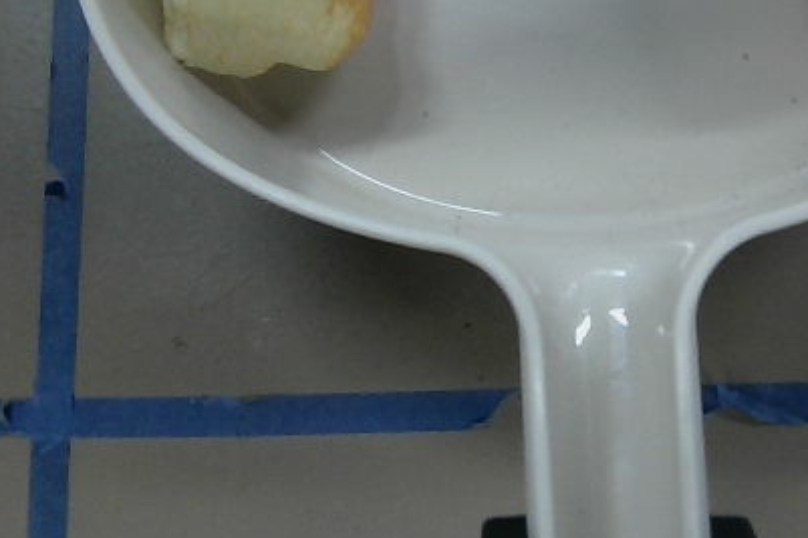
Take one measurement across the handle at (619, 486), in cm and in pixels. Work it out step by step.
Real size ≈ 2.8 cm
Endpoints: (528, 490), (703, 484)
Size in pixels = √((703 − 528)² + (490 − 484)²) = 175 px
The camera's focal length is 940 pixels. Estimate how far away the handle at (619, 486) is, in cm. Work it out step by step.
Depth = focal length × real size / size in pixels = 940 × 2.8 / 175 = 15.0 cm
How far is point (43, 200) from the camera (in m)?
0.239
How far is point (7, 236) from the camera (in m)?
0.239
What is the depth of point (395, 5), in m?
0.236
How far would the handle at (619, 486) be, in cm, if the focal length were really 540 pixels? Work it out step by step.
Depth = focal length × real size / size in pixels = 540 × 2.8 / 175 = 8.6 cm
